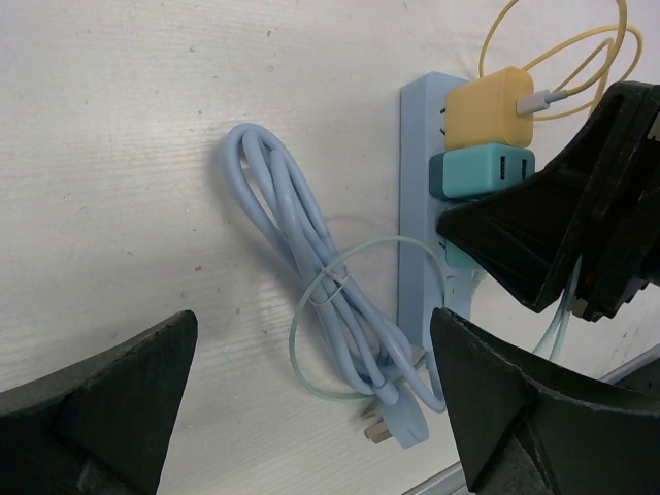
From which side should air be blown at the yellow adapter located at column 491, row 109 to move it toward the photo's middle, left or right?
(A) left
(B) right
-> B
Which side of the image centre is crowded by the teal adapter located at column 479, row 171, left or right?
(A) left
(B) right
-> B
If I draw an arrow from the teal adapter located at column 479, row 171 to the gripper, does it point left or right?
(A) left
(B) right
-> A
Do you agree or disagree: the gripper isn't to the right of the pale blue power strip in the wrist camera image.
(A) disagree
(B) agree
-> B
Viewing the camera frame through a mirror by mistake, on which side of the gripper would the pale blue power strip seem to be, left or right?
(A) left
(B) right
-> A
